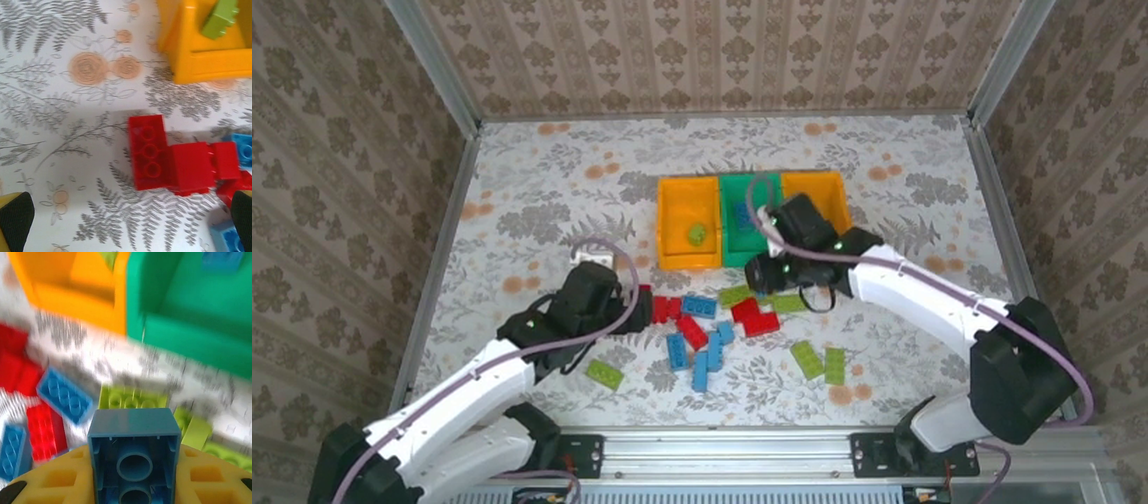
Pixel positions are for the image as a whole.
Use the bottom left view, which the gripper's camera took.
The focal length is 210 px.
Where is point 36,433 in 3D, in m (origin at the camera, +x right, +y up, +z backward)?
(-0.099, -0.060, -0.225)

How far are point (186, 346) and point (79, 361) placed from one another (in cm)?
12.6

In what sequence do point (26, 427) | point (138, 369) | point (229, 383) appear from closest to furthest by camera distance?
point (229, 383) < point (138, 369) < point (26, 427)

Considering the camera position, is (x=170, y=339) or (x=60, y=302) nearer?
(x=170, y=339)

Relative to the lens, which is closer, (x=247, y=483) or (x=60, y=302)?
(x=247, y=483)

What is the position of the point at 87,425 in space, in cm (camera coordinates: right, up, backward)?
(-4.2, -5.2, -22.6)

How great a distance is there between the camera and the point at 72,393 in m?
0.213

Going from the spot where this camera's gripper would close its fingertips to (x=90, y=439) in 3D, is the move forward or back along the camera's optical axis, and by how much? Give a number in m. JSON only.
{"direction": "back", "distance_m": 0.024}

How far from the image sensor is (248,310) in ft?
0.581

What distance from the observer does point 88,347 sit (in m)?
0.232

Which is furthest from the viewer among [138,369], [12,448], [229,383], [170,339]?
[12,448]

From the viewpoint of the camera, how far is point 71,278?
0.240 metres

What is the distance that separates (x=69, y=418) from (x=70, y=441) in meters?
0.039

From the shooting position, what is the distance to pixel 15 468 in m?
0.230

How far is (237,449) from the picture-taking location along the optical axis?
17.7cm

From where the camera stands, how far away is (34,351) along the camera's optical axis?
257 mm

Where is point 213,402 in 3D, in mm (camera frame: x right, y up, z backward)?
(80, -22, -186)

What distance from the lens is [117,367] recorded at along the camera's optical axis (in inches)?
8.61

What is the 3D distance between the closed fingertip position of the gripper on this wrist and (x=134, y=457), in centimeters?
1.0

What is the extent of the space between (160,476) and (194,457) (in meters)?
0.015

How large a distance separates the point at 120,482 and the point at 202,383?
13.6cm

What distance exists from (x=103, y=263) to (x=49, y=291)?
0.074 metres

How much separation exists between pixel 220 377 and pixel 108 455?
0.143 meters

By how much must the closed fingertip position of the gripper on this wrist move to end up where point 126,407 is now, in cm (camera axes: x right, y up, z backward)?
(-0.3, 0.8, -9.8)

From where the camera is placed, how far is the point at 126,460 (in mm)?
83

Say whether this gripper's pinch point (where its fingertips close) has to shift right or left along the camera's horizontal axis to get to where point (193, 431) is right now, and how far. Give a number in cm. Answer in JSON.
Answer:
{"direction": "right", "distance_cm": 4.9}

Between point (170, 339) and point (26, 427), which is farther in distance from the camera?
point (26, 427)
